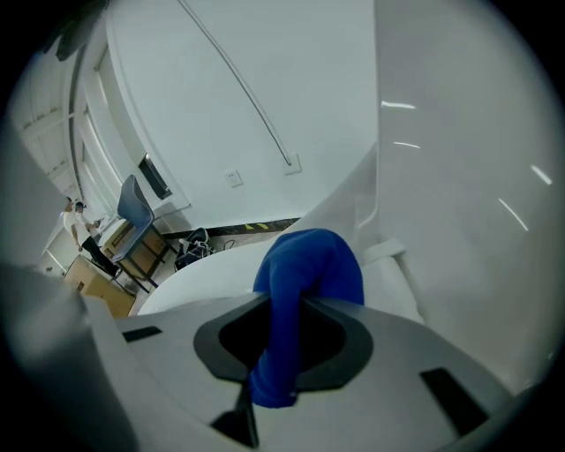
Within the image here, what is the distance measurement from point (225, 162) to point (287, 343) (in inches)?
30.93

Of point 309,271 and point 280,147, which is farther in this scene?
point 280,147

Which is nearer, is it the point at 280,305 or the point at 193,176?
the point at 280,305

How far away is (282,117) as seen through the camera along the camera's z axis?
0.460 m

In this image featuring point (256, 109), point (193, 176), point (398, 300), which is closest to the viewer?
point (398, 300)

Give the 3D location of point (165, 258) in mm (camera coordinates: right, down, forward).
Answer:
(-1231, 332, 1103)

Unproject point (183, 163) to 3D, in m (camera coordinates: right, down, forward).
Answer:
(-0.651, -0.407, 0.697)

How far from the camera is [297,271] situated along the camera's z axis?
3.92 inches

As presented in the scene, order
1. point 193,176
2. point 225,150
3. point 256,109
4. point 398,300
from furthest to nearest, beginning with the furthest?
point 193,176 → point 225,150 → point 256,109 → point 398,300

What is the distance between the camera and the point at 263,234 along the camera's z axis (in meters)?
0.899

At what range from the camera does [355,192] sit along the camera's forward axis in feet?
0.468

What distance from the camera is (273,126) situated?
1.612 feet

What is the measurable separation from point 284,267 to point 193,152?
0.887 meters

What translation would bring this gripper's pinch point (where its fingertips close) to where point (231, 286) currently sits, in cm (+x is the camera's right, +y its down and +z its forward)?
(-6.2, 2.7, 5.5)

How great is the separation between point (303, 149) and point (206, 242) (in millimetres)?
784

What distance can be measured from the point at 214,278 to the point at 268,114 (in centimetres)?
61.4

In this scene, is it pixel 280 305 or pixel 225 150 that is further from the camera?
pixel 225 150

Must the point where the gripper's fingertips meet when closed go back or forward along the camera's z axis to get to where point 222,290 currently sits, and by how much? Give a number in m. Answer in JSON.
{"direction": "forward", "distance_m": 0.059}

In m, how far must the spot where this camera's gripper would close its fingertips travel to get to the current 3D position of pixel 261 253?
0.078

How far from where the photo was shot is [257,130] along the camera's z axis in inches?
20.24

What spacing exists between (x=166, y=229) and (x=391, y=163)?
75.16 inches

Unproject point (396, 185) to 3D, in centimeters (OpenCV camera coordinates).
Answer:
(9.8, -3.5, 9.2)

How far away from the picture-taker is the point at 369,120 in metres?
0.382

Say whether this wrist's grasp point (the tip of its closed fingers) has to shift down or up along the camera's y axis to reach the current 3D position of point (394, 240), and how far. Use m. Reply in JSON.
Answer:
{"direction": "up", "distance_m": 0.040}

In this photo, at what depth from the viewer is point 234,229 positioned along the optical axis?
97.0cm

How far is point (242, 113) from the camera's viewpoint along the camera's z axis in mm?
470

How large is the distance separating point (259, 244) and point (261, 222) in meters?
0.669
